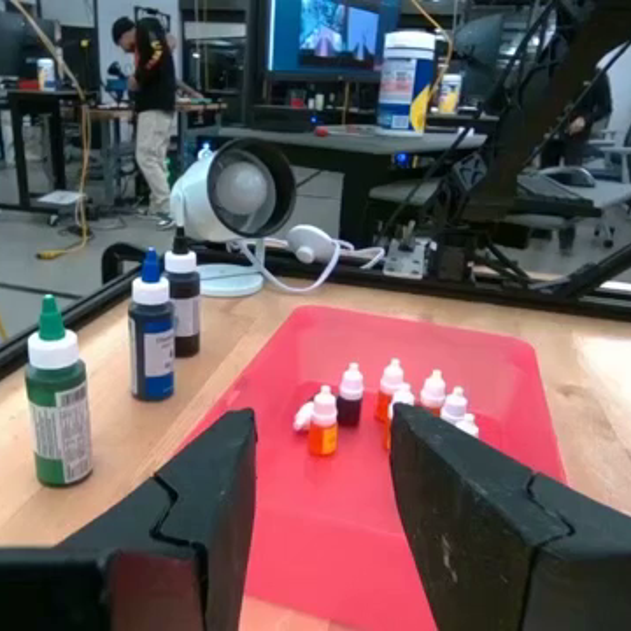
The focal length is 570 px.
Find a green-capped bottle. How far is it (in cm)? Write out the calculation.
Position in the image: (56, 368)
Edges: (29, 392), (86, 387)
Size in pixels = √((86 − 29)² + (392 − 387)²) = 57 px
True size ≈ 3.2 cm
Distance = focal length × true size / size in pixels = 570 × 3.2 / 57 = 32.0 cm
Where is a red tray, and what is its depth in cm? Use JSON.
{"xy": [333, 568], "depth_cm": 26.3}
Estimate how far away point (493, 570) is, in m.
0.067
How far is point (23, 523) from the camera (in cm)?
32.0
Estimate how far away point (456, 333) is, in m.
0.437
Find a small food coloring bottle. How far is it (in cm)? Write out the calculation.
Position in the image: (321, 432)
Edges: (323, 386), (323, 454)
Size in pixels = 454 − 386 = 68 px
True size ≈ 4.6 cm
Distance = focal length × true size / size in pixels = 570 × 4.6 / 68 = 38.6 cm
